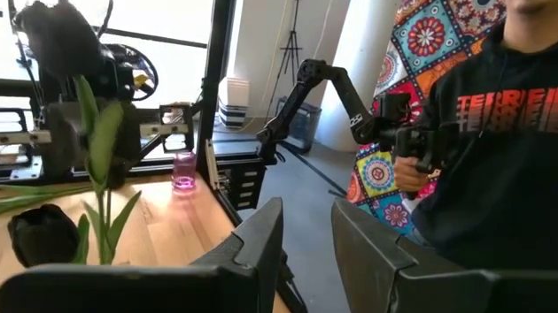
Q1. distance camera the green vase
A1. Not in this picture.

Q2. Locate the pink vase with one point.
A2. <182, 170>

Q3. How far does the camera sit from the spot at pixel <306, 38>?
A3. 360.0 centimetres.

